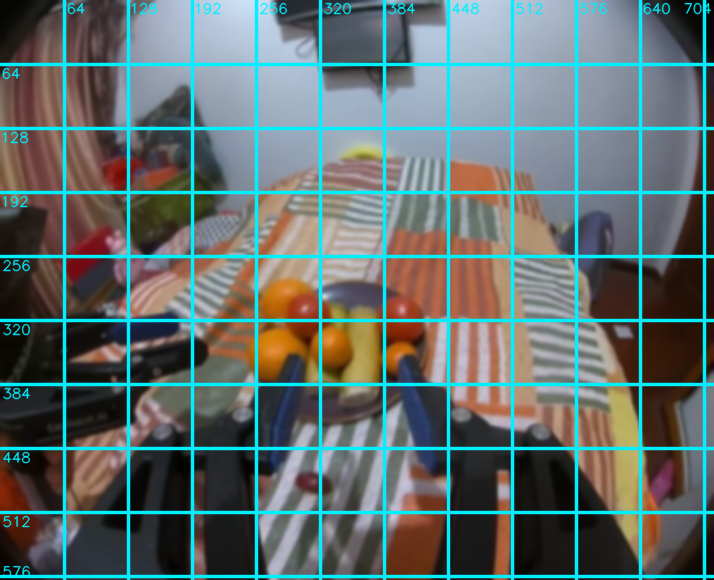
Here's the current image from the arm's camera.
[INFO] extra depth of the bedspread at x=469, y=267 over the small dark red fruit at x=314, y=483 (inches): 8.1
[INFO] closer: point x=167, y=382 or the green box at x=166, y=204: point x=167, y=382
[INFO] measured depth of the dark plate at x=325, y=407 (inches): 9.8
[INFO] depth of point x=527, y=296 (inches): 12.7
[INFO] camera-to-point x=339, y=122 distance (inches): 44.9
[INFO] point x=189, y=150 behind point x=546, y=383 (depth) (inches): 39.1
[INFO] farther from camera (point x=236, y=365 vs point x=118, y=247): point x=118, y=247
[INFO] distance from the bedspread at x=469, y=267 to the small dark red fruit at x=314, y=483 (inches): 13.8
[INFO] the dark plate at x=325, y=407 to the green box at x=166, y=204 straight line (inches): 57.8
